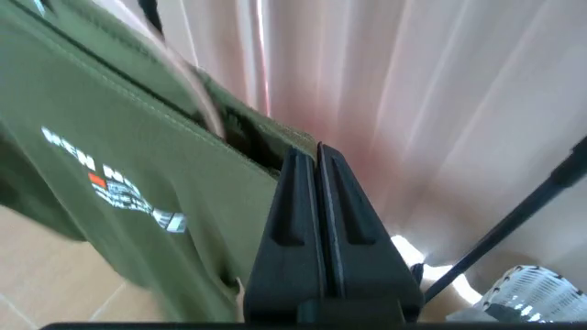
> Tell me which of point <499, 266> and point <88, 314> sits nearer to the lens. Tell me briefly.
Going with point <499, 266>.
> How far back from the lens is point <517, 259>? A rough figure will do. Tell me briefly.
About 24 inches from the camera.
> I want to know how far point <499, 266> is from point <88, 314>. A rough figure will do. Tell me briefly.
It comes to 45 inches.
